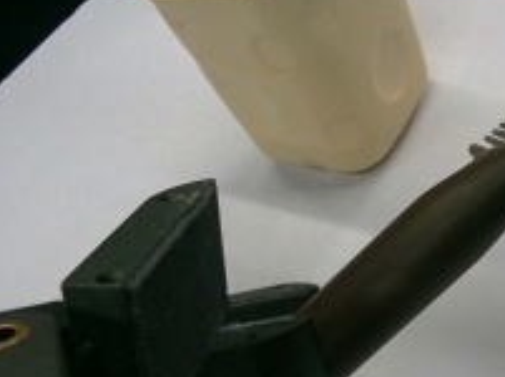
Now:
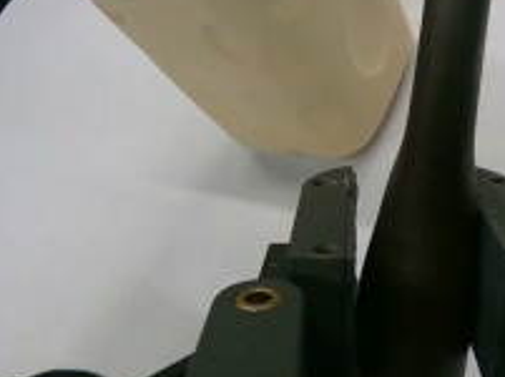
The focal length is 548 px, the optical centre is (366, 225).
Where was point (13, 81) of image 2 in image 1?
[59, 88]
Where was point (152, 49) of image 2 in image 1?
[201, 56]
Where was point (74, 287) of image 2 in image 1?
hidden
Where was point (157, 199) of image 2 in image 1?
hidden
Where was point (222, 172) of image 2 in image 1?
[244, 178]
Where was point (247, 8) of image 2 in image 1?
[290, 26]
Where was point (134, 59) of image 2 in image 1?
[174, 76]
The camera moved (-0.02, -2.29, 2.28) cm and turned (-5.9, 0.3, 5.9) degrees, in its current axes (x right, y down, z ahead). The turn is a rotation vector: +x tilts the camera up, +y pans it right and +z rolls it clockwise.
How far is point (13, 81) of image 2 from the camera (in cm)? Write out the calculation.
In image 1: (59, 88)
Lens distortion: small
Without the rotation = (59, 88) rotated by (5.9, -0.3, -5.9) degrees = (30, 60)
Shift in y = 60 − 81 = -21 px
Pixels from centre = 60 − 225 = -165 px
Depth = (focal length × move down − pixels from centre × move ahead) ÷ shift = (548 × (-2.29) − (-165) × 2.28) ÷ (-21) = (-1254.92 − (-376.2)) ÷ (-21) = -878.72 ÷ (-21) = 41.8 cm
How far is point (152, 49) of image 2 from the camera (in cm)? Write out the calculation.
In image 1: (201, 56)
Lens distortion: small
Without the rotation = (201, 56) rotated by (5.9, -0.3, -5.9) degrees = (172, 11)
Shift in y = 11 − 49 = -38 px
Pixels from centre = 11 − 225 = -214 px
Depth = (focal length × move down − pixels from centre × move ahead) ÷ shift = (548 × (-2.29) − (-214) × 2.28) ÷ (-38) = (-1254.92 − (-487.92)) ÷ (-38) = -767 ÷ (-38) = 20.2 cm
